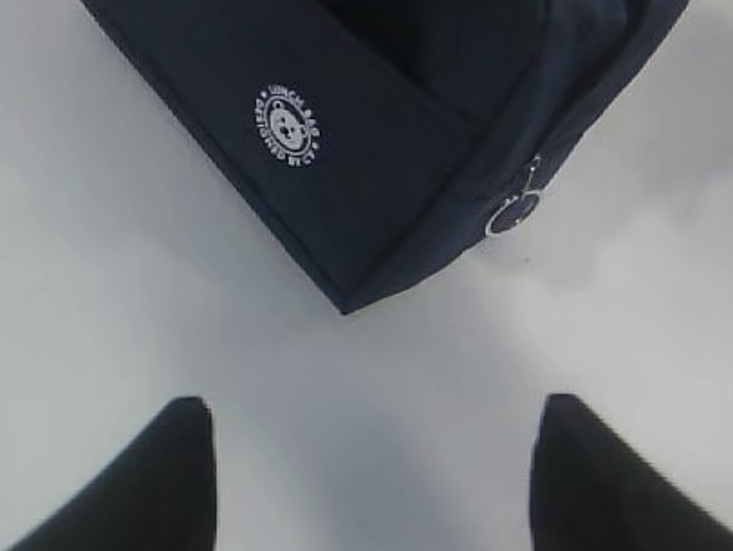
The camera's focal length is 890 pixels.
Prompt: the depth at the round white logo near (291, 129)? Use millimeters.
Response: 340 mm

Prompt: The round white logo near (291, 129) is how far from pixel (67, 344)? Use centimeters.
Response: 12.2 cm

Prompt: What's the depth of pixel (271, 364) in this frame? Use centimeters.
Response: 37.3 cm

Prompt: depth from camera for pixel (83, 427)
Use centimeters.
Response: 33.9 cm

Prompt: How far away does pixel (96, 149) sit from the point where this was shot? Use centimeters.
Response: 39.1 cm

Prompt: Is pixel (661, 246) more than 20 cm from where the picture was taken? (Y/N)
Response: Y

